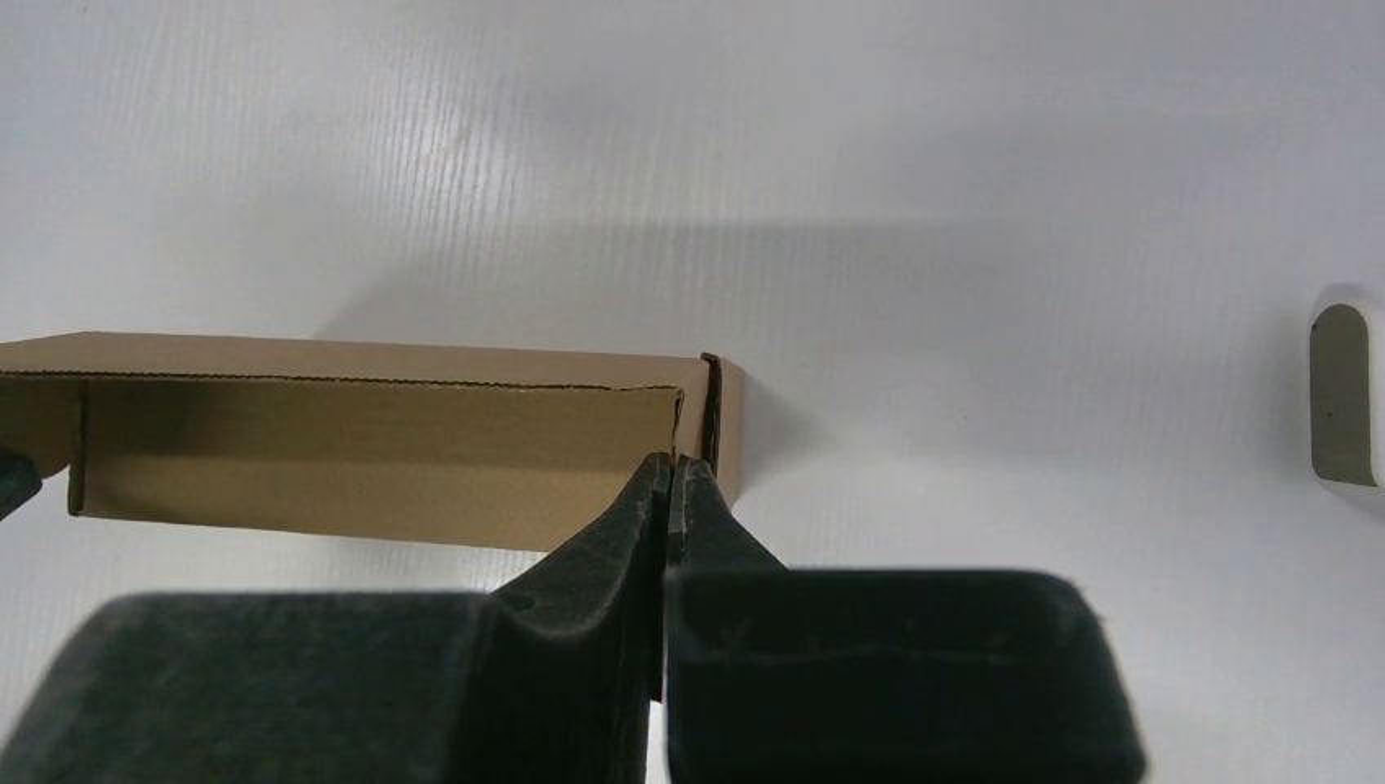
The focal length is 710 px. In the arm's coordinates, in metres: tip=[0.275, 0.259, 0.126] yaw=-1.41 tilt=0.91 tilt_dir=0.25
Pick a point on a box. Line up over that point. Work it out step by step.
Box: at (309, 436)
Going straight down, the gripper lands at: (730, 449)
Error right in the picture: about -0.102 m
Error up in the picture: about 0.007 m
Picture right, in the arm's axes = (cos(yaw), sin(yaw)) = (cos(-1.41), sin(-1.41)) = (0.160, -0.987)
Picture up, in the arm's axes = (-sin(yaw), cos(yaw)) = (0.987, 0.160)
Move = error right * picture right + error up * picture up = -0.102 * (0.160, -0.987) + 0.007 * (0.987, 0.160) = (-0.009, 0.102) m
New position = tip + move = (0.275, 0.259) + (-0.009, 0.102) = (0.266, 0.361) m
Distance to move = sqrt((-0.009)^2 + 0.102^2) = 0.102 m
Lined up before moving (within 0.02 m)? 0.102 >= 0.02, so no
